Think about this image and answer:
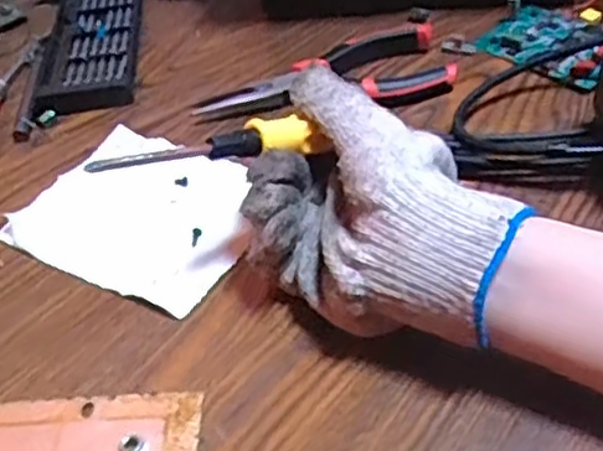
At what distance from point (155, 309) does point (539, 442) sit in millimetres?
181

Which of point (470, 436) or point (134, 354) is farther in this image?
point (134, 354)

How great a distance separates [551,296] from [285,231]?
0.114 m

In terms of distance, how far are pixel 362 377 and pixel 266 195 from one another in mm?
89

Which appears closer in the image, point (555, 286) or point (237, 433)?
point (555, 286)

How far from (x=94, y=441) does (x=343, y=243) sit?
5.14 inches

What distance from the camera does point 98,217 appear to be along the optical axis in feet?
1.435

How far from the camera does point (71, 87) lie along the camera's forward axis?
510 mm

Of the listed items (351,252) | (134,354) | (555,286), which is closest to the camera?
(555,286)

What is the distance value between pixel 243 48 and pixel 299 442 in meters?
0.308

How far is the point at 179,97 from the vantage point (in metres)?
0.515

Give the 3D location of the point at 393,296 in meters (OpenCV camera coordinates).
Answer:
(0.037, 0.028, 0.321)

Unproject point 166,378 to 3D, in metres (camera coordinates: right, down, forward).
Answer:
(-0.059, 0.067, 0.353)

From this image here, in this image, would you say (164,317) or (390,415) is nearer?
(390,415)

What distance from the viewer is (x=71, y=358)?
14.46 inches

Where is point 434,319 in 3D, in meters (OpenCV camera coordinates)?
(0.053, 0.037, 0.319)

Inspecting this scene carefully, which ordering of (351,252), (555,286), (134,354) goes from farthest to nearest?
(134,354), (351,252), (555,286)

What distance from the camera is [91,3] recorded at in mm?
593

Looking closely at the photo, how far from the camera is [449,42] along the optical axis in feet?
1.697

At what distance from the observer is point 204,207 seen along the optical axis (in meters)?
0.427

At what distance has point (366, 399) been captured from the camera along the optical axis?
0.337 m

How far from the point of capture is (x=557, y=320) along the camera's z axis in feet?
0.976

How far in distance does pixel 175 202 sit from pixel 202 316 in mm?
86
